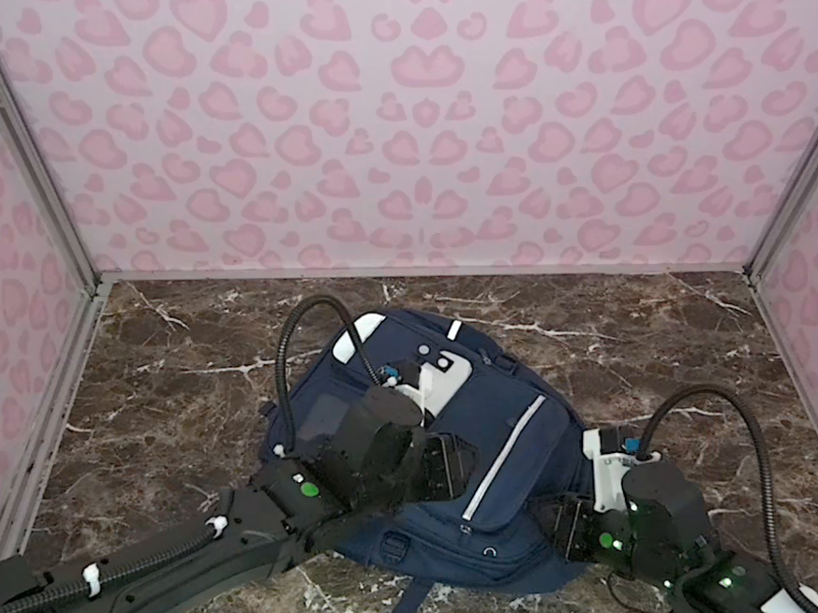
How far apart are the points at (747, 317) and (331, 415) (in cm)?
72.2
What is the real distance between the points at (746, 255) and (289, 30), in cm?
88.0
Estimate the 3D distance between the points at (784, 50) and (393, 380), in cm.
74.1
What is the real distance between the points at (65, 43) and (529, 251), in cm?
79.3
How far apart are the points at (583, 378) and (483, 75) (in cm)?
47.6
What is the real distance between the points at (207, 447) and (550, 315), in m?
0.591
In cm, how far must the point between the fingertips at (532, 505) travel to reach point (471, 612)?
15.8
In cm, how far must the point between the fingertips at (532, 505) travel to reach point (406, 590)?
19.5
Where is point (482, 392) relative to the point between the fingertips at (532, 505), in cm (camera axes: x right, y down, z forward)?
-4.0, -12.2, 15.0
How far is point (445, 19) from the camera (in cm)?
93.6
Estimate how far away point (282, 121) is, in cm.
104.4
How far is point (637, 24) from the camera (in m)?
0.941
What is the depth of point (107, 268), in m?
1.263
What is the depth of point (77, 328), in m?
1.220
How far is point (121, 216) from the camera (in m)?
1.180
